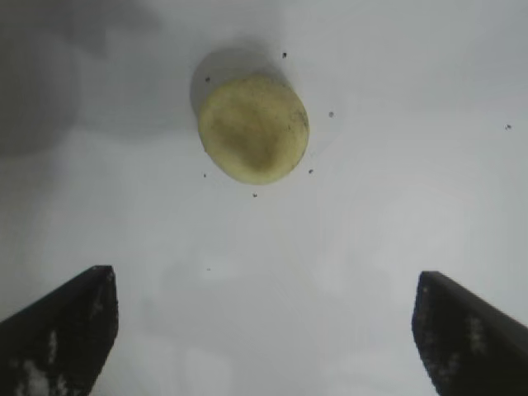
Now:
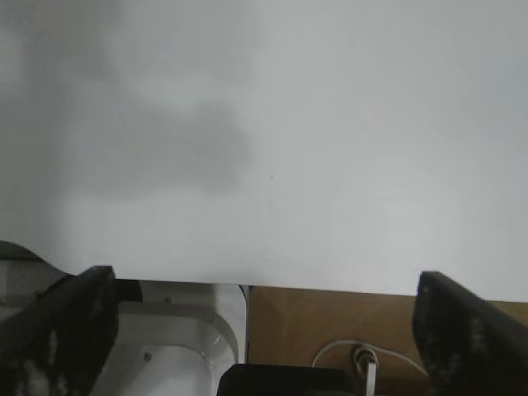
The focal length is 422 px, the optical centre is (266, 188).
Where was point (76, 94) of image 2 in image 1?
[108, 374]
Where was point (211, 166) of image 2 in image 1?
out of view
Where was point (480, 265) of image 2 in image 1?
out of view
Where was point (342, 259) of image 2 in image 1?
out of view
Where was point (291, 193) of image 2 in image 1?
out of view
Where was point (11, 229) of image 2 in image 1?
out of view
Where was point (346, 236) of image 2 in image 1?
out of view
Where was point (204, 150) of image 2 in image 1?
out of view
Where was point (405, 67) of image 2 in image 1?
hidden
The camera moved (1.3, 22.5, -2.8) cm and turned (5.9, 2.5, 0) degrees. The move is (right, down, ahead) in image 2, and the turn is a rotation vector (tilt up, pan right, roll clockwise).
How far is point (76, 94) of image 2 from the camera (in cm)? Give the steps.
Same point in image 1: (108, 374)
Lens distortion: small
Corrected for the turn = (108, 374) rotated by (-5.9, -2.5, 0) degrees = (77, 433)
Disparity in y = 433 - 94 = 339 px
Pixels from centre = 433 - 188 = 245 px
Depth = (focal length × move down - pixels from centre × move ahead) / disparity = (422 × 22.5 - 245 × (-2.8)) / 339 = (9495 - (-686)) / 339 = 10181 / 339 = 30.0 cm
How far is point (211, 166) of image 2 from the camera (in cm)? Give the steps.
Same point in image 1: out of view, so can't triangulate
Estimated depth ≈ 30.7 cm
